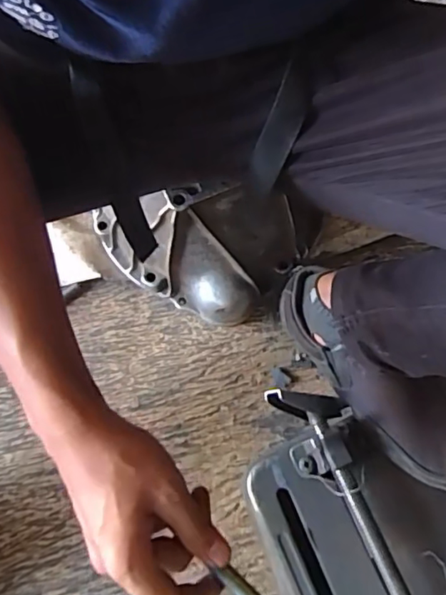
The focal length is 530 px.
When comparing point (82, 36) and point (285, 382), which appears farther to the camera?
point (285, 382)

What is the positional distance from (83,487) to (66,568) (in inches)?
13.50

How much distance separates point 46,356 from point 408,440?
35.7 centimetres

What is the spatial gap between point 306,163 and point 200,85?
9.3cm

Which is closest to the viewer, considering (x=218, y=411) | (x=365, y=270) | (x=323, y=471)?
(x=365, y=270)

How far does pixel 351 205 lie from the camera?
38.0 cm

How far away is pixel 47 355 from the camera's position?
331 mm

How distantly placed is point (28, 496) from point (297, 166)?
1.617ft

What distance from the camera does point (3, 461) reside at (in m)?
0.648

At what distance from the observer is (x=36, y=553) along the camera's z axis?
2.032ft

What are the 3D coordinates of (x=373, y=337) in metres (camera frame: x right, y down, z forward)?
(0.138, 0.034, 0.496)

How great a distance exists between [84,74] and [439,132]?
0.801ft

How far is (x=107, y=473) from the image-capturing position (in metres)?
0.325

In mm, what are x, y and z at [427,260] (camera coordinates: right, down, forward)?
(167, -33, 434)

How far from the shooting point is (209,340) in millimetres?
686

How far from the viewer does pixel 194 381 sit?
0.670 meters

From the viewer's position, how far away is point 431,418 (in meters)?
0.528

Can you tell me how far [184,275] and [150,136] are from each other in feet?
0.878

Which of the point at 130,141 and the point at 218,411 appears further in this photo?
the point at 218,411

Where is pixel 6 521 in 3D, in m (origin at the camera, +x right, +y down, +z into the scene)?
(-0.240, 0.243, 0.629)

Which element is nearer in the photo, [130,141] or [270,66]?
[270,66]

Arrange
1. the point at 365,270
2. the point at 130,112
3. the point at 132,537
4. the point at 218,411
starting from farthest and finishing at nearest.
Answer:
the point at 218,411 > the point at 365,270 > the point at 130,112 > the point at 132,537

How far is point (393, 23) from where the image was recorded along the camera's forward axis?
0.365 m
